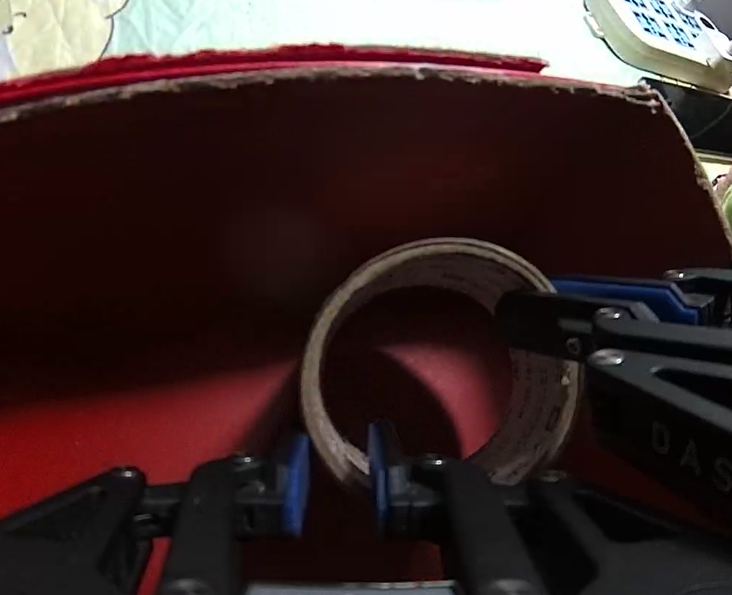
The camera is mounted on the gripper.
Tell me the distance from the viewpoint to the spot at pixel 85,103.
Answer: It's 11.3 centimetres away.
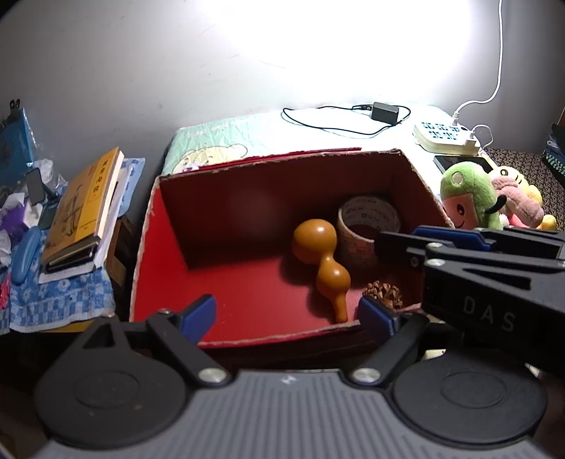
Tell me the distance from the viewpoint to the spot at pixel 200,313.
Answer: It's 11.7 centimetres away.
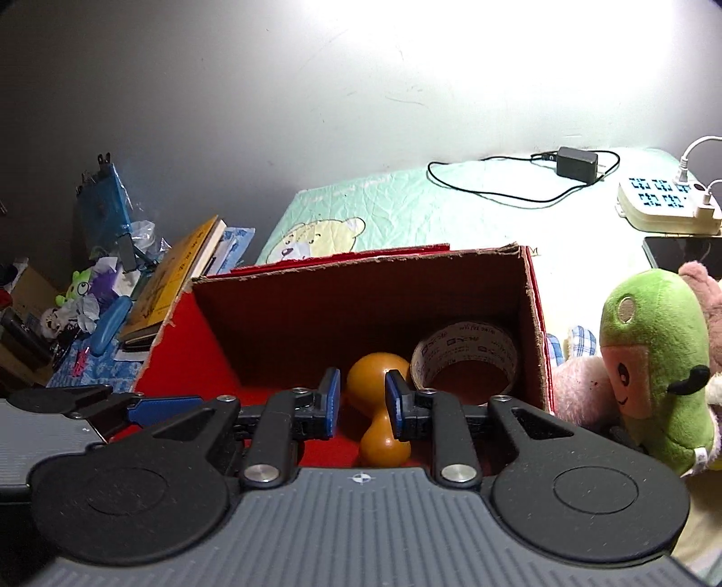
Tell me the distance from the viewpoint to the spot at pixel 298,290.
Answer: It's 27.1 centimetres away.
